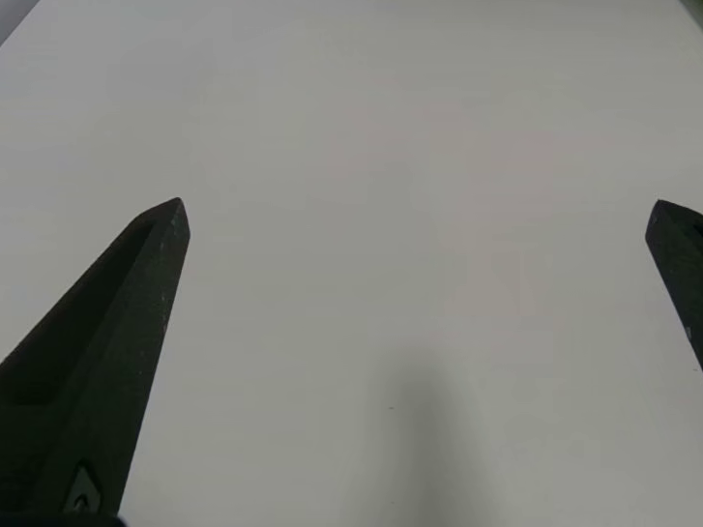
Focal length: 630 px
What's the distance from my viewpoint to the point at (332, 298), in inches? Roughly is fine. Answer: 9 in.
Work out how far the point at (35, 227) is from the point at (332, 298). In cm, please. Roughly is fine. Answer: It comes to 13 cm.
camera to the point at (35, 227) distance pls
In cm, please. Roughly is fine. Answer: It's 26 cm away.
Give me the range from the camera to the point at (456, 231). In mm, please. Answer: Estimated at 245 mm.
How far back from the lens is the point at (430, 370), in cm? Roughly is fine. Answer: Approximately 20 cm.
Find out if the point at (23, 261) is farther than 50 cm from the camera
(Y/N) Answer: N
